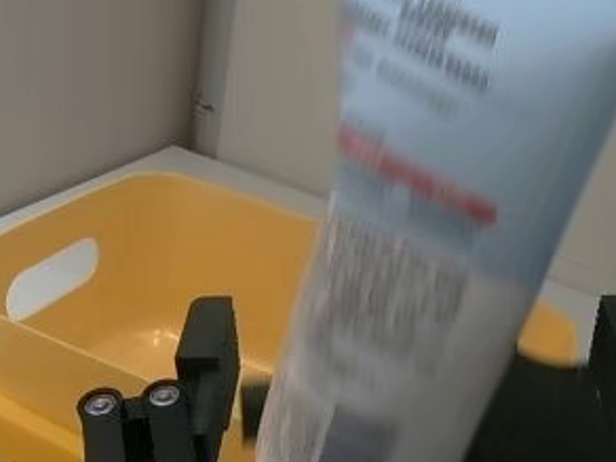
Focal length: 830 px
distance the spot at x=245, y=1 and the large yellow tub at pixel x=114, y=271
0.40 meters
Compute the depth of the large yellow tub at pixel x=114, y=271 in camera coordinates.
0.55 meters
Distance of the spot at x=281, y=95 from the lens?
0.87 meters
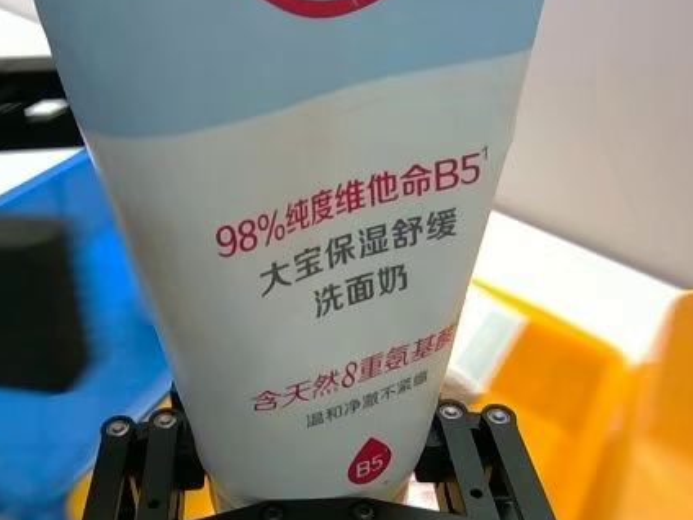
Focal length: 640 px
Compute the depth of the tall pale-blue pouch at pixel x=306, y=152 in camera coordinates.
0.08 meters
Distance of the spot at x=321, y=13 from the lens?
0.07 meters
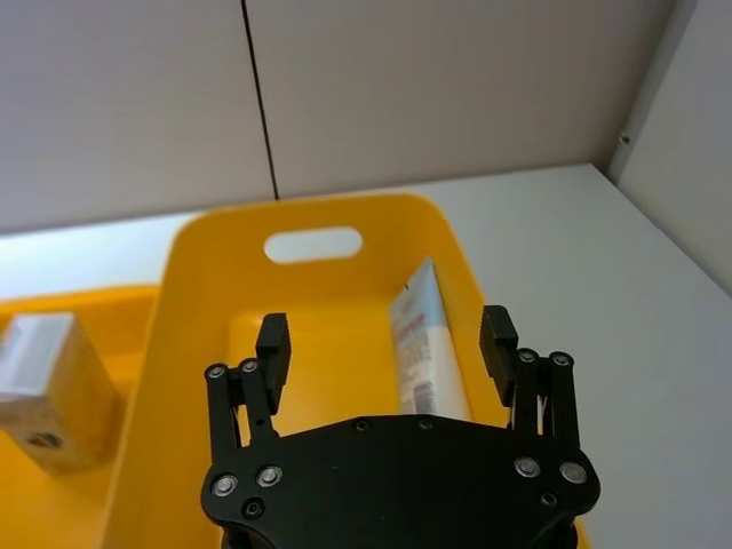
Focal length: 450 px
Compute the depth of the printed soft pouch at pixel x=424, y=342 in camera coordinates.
0.32 meters
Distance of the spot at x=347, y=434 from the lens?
0.12 meters
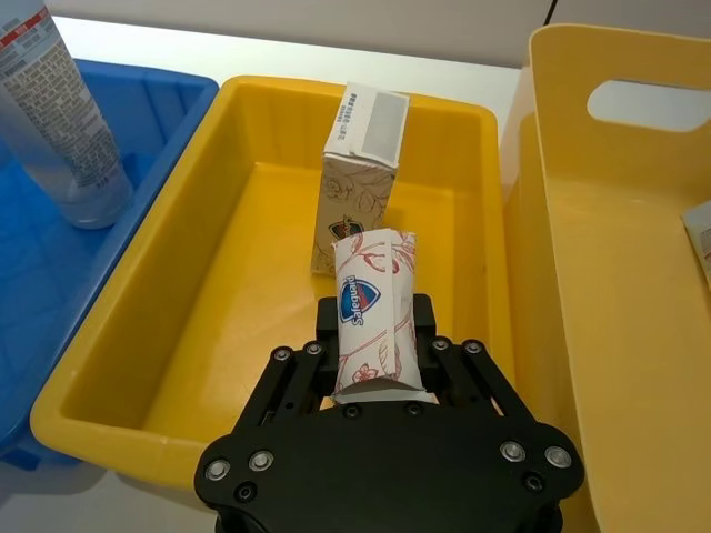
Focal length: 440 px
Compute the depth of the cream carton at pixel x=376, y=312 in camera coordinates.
0.15 meters
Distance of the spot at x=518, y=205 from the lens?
0.22 meters
